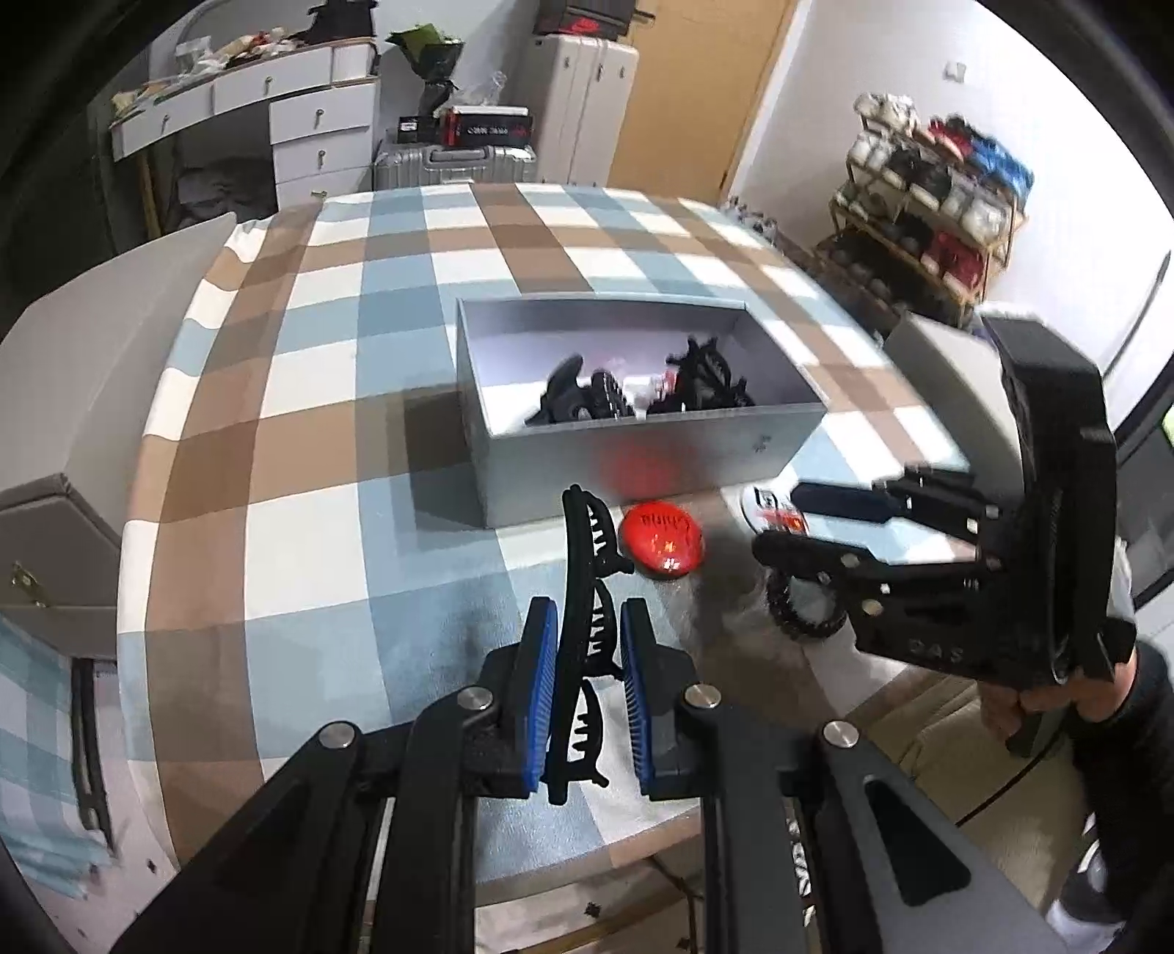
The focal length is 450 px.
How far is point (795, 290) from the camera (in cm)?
45.8
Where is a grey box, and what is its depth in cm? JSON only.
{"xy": [511, 343], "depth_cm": 23.4}
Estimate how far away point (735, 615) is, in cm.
20.6
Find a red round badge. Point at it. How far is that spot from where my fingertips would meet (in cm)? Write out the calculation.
Where the fingertips would meet: at (587, 619), depth ~ 13.1 cm
Red round badge: at (662, 538), depth ~ 21.4 cm
Forward = object depth - fingertip depth = 21.4 - 13.1 = 8.3 cm
Right of the fingertips ~ 3.6 cm
Down from the fingertips ~ -1.7 cm
Total distance = sqrt(forward**2 + right**2 + down**2) = sqrt(8.3**2 + 3.6**2 + (-1.7)**2) = 9.2 cm
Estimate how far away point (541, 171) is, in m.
1.193
